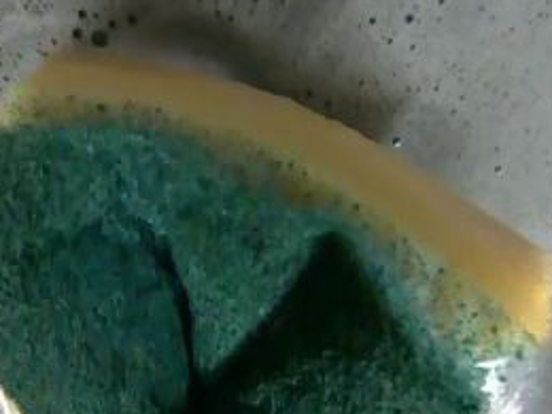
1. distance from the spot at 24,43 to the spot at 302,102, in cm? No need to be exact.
About 4 centimetres.
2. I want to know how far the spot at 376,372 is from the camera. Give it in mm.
Looks like 87 millimetres.
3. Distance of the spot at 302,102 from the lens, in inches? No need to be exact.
I'd estimate 4 inches.
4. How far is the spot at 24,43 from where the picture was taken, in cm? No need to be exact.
Roughly 9 centimetres from the viewpoint.
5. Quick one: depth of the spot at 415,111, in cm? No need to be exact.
The depth is 11 centimetres.
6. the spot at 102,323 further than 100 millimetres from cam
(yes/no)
no
